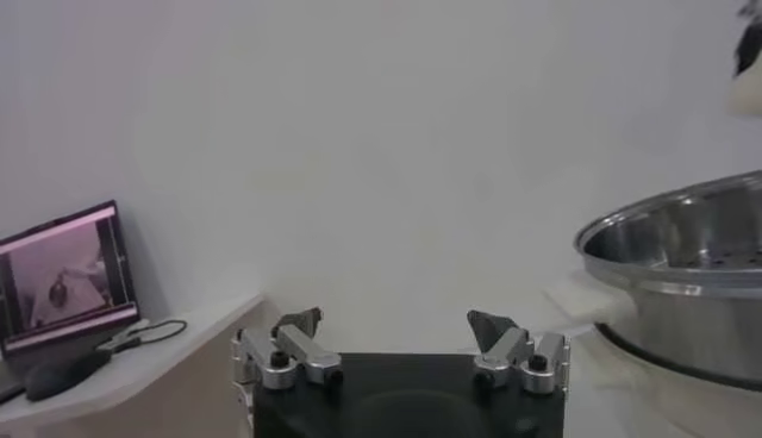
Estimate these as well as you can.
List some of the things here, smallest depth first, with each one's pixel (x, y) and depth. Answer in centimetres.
- metal steamer pot: [688, 260], 40.5 cm
- black computer mouse: [44, 381], 46.7 cm
- computer monitor: [63, 279], 77.1 cm

